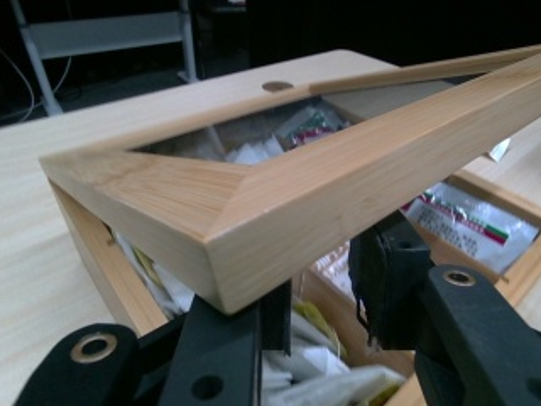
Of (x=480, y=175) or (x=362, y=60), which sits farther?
(x=362, y=60)

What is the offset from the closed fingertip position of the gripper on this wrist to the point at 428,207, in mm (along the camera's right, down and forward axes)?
(84, -5, 113)

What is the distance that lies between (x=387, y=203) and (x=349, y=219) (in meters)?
0.01

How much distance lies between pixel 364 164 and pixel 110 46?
7.240ft

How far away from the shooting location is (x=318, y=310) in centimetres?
17.8

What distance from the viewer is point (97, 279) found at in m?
0.23

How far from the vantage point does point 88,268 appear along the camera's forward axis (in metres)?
0.25

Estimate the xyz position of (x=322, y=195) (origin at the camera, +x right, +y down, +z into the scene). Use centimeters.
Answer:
(1.0, -0.1, 6.7)

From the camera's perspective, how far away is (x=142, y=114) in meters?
0.48

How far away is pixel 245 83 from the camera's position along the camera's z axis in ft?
1.88

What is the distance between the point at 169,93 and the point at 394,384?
0.49 metres

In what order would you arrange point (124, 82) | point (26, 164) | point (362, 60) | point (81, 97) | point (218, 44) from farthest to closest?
point (218, 44)
point (124, 82)
point (81, 97)
point (362, 60)
point (26, 164)

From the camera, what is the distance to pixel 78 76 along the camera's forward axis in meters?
2.20

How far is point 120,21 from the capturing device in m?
1.91

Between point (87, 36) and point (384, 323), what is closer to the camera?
point (384, 323)

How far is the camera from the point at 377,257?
3.08 inches

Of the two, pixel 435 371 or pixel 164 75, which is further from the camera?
pixel 164 75

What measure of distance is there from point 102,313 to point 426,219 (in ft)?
0.70

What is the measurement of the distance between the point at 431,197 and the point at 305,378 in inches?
5.39

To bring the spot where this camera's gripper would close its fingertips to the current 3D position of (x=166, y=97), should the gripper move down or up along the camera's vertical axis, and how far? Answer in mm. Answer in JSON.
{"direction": "up", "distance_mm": 155}

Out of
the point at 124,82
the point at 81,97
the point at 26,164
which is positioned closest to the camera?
the point at 26,164

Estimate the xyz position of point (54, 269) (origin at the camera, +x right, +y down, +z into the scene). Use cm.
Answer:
(-15.4, 4.8, 27.1)

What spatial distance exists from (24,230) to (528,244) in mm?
357

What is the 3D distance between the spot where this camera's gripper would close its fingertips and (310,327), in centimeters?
7.5

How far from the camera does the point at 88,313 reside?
9.57 inches

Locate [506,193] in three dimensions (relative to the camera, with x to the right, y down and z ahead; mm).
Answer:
(154, -6, 229)

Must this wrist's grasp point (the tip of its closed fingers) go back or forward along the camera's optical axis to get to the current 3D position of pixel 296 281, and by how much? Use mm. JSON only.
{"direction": "forward", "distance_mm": 73}
